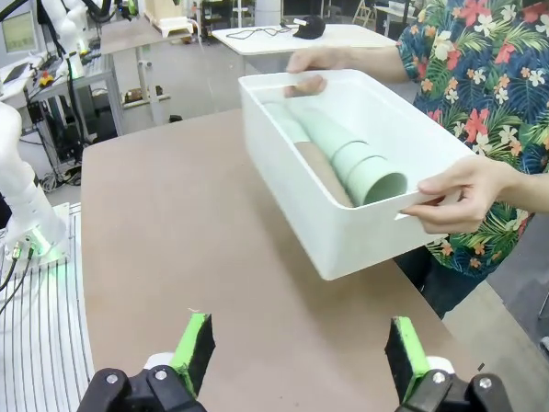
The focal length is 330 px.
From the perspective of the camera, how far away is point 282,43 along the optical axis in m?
1.766

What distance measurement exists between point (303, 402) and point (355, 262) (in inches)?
9.10

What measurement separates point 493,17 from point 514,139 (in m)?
0.218

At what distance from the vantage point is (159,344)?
1.637ft

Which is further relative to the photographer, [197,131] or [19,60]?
[19,60]

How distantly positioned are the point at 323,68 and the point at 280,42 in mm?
1355

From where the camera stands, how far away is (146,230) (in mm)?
688

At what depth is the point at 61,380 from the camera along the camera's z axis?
543 millimetres

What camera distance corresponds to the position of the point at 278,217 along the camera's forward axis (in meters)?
0.722

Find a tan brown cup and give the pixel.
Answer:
[322,176]

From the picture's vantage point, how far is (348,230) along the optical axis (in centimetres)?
35.9

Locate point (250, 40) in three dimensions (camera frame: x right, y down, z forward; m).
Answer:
(-0.145, -0.998, 1.815)

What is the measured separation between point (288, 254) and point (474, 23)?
0.569 meters

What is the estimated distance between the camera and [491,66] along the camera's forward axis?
1.427 feet

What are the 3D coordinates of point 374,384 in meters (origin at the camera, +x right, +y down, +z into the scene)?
(0.158, 0.281, 0.453)

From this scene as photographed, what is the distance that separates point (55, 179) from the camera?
213.0cm

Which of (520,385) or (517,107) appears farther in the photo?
(520,385)

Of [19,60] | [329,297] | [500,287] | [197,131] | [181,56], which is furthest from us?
[181,56]
